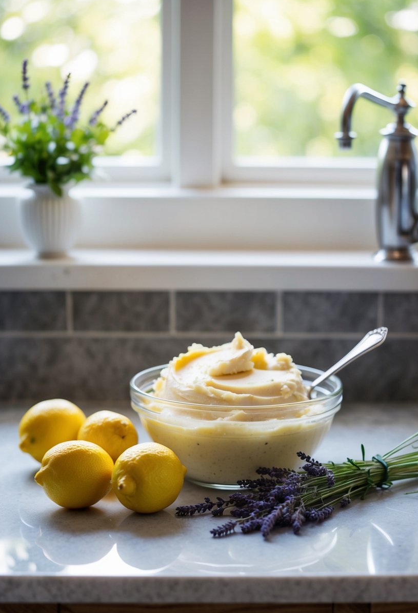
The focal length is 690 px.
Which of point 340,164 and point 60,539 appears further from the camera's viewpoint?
point 340,164

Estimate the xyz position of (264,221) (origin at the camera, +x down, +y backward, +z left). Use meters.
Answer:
(-0.19, -1.55, -0.13)

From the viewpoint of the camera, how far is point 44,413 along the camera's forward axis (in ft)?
3.52

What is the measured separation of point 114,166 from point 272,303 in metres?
0.57

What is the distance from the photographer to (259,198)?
153 centimetres

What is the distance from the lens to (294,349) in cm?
141

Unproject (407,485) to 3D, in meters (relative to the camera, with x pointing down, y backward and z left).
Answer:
(0.27, -1.02, -0.30)

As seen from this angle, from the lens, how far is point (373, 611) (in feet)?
2.53

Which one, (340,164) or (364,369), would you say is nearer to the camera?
(364,369)

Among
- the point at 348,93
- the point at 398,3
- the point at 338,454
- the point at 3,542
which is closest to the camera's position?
the point at 3,542

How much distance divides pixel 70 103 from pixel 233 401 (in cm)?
101

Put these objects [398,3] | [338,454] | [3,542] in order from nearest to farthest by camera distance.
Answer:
[3,542]
[338,454]
[398,3]

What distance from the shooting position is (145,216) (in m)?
1.55

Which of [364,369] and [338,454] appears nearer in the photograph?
[338,454]

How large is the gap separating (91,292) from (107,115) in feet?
1.75

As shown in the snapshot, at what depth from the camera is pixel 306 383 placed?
3.81 ft

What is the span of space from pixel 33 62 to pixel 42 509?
1.17 meters

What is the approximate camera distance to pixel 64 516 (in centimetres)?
91

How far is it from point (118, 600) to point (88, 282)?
747 millimetres

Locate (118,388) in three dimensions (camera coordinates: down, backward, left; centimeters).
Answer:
(17, -143, 19)

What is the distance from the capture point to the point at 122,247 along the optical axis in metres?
1.58

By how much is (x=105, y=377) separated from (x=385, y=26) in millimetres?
1062

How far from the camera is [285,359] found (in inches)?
41.5
